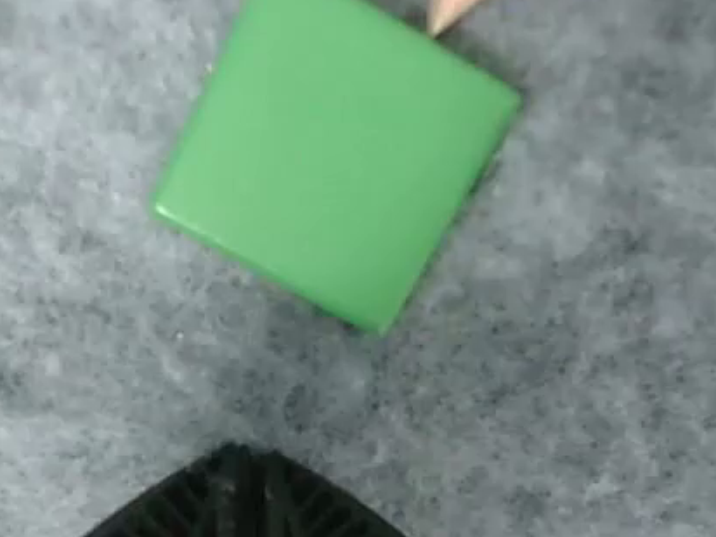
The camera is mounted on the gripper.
Query: Before I do anything, I need to know how wide the green square is. In centimetres, please. Roughly is fine.
Result: about 3 cm
Query: What's the distance to the green square from the camera position in centimetres? Roughly is fine.
Result: about 10 cm
